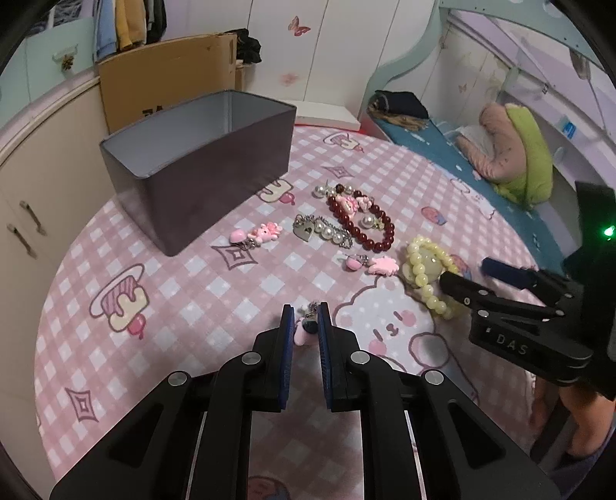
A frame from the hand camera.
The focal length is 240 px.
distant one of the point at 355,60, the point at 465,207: the point at 355,60
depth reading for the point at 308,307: 14.6 centimeters
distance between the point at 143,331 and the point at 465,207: 35.4 centimeters
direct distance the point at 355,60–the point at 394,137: 58.3 centimeters
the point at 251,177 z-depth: 18.0 centimeters
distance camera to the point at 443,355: 13.7 centimeters
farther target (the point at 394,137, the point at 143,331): the point at 394,137
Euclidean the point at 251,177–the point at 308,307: 11.0 centimeters
